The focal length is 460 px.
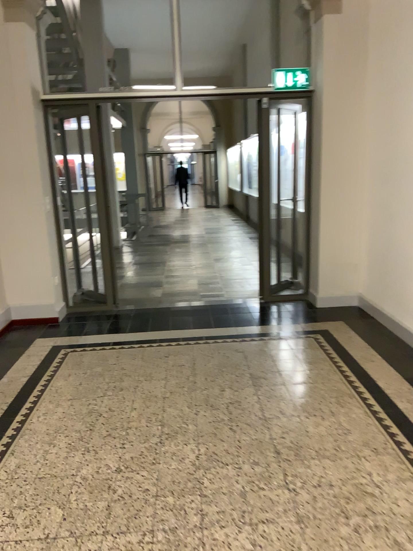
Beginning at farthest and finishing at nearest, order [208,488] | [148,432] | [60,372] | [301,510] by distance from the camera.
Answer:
[60,372] → [148,432] → [208,488] → [301,510]

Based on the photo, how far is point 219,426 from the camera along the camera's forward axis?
2617 mm

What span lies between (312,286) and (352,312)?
521mm

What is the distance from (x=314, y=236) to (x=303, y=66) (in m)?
1.72

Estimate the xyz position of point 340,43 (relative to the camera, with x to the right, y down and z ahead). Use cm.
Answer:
(122, -213, 423)

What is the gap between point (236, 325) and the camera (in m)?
4.33

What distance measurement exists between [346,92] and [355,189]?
911 millimetres

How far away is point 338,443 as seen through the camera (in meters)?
2.42

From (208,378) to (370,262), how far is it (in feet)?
7.32

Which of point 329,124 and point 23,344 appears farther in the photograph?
point 329,124

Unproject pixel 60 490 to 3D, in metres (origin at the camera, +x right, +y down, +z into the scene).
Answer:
(-0.69, 1.01, 2.14)

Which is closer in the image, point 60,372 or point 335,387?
point 335,387

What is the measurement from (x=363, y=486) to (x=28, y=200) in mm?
3746

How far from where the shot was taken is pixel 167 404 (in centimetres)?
288

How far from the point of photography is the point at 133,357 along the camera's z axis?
3652 millimetres

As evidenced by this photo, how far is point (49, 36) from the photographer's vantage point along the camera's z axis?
4.39 m

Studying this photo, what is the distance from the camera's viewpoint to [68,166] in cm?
478

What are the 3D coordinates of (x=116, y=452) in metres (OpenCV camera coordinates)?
(-0.48, 0.94, 2.41)

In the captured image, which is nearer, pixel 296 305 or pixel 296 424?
pixel 296 424

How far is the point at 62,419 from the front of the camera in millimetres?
2758

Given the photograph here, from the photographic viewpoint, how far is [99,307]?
193 inches

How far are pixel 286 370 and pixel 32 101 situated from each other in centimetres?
337

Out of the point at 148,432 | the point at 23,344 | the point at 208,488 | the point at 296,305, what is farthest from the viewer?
the point at 296,305
